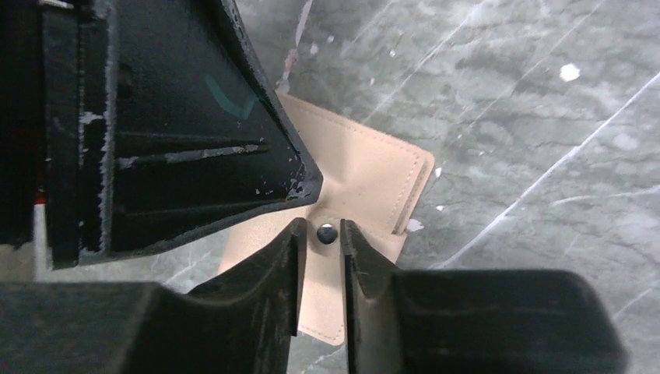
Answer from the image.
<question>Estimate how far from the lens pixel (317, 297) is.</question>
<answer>16.6 centimetres</answer>
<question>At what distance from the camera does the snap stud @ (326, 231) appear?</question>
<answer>15.8 centimetres</answer>
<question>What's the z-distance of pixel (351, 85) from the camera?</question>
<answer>15.7 centimetres</answer>
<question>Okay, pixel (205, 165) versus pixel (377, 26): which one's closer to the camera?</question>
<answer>pixel (205, 165)</answer>
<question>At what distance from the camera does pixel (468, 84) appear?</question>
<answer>15.0 centimetres</answer>
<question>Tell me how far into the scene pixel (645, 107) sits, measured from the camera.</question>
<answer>14.3 centimetres</answer>
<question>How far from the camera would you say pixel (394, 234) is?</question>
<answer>16.1 centimetres</answer>
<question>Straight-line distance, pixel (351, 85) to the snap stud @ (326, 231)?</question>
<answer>6.9 centimetres</answer>
